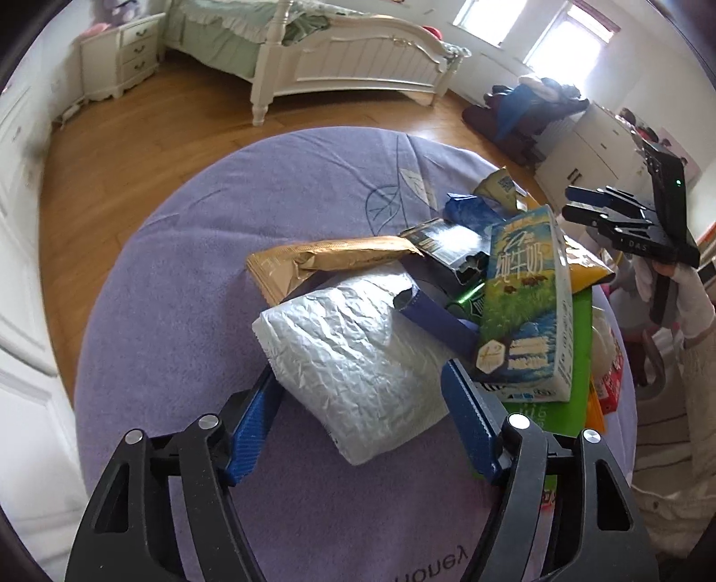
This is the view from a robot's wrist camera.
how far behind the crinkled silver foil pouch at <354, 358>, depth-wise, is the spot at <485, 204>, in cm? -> 12.0 cm
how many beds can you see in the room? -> there is one bed.
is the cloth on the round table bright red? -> no, it's purple
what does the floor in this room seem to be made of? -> wood
